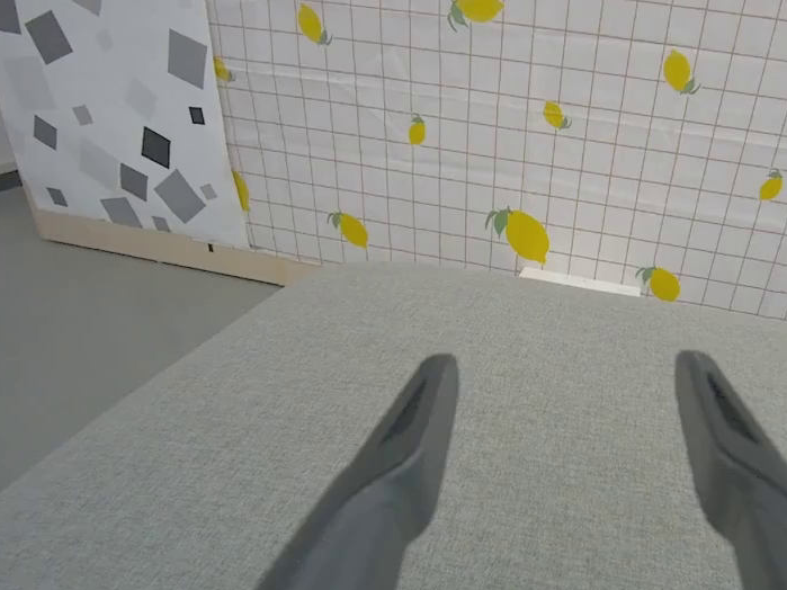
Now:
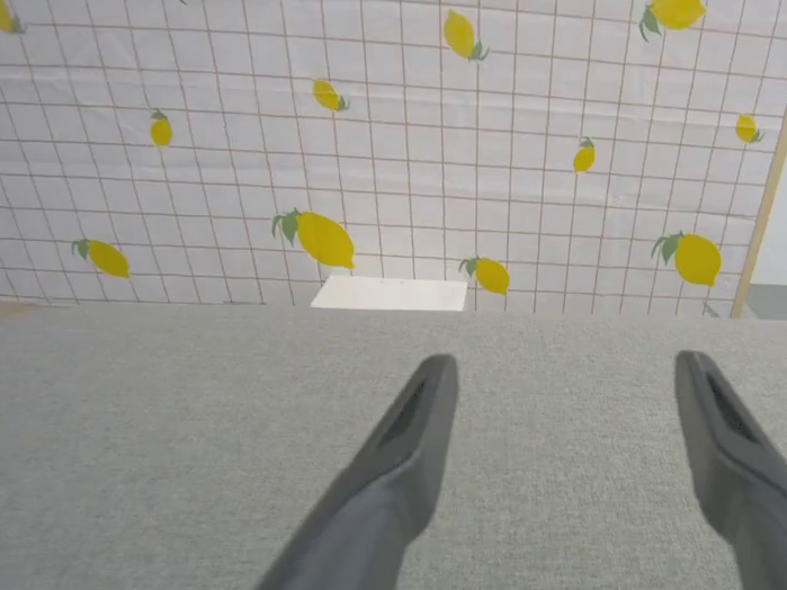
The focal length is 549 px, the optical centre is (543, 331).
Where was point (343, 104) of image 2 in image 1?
[566, 123]
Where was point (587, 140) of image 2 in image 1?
[776, 171]
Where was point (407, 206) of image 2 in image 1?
[601, 215]
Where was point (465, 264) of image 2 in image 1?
[642, 271]
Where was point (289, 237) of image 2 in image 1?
[498, 230]
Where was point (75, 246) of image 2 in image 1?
[331, 216]
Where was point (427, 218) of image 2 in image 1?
[616, 228]
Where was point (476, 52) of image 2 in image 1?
[689, 87]
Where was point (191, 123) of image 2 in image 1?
[441, 128]
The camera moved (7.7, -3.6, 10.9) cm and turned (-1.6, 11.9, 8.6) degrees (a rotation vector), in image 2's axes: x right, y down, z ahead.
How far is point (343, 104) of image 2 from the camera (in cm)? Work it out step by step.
Same point in image 1: (566, 123)
Lens distortion: small
Corrected for the turn = (566, 123) rotated by (1.6, -11.9, -8.6) degrees = (417, 109)
Parallax in x = 417 − 343 = 74 px
Pixels from centre = 417 − 543 = -126 px
Depth = (focal length × move right − pixels from centre × move ahead) ÷ parallax = (549 × 7.7 − (-126) × 10.9) ÷ 74 = (4227.3 − (-1373.4)) ÷ 74 = 5600.7 ÷ 74 = 75.7 cm
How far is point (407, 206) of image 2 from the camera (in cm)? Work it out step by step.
Same point in image 1: (601, 215)
Lens distortion: small
Corrected for the turn = (601, 215) rotated by (1.6, -11.9, -8.6) degrees = (468, 200)
Parallax in x = 468 − 407 = 61 px
Pixels from centre = 468 − 543 = -75 px
Depth = (focal length × move right − pixels from centre × move ahead) ÷ parallax = (549 × 7.7 − (-75) × 10.9) ÷ 61 = (4227.3 − (-817.5)) ÷ 61 = 5044.8 ÷ 61 = 82.7 cm
